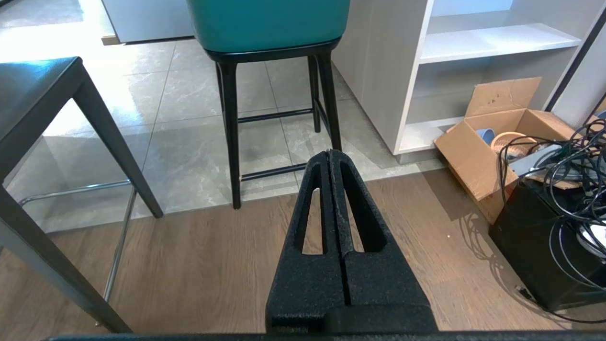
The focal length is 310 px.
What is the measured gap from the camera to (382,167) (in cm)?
118.6

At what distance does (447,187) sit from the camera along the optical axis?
1.109 metres

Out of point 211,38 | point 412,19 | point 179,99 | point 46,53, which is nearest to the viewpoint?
point 211,38

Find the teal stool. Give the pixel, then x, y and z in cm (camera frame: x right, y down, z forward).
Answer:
(269, 27), at (-7.5, -31.9, 68.4)

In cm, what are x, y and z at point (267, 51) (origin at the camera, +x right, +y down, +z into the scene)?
(-8.3, -28.3, 72.9)

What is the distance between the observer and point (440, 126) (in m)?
1.179

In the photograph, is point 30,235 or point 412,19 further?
point 412,19

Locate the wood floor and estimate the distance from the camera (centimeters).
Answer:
(212, 267), 91.2 centimeters

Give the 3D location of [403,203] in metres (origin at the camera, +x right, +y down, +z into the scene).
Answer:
(0.345, 0.114, 1.062)

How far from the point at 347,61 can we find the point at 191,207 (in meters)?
0.941

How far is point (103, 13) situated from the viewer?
2.117 meters

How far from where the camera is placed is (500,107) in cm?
106.0

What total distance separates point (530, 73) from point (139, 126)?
5.365ft

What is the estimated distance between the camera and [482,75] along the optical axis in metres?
1.366

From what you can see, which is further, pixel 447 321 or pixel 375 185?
pixel 375 185

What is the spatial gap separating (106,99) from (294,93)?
992mm

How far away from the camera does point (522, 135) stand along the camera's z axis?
3.328 ft

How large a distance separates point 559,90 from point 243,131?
1.210 meters

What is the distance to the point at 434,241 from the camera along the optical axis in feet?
3.134
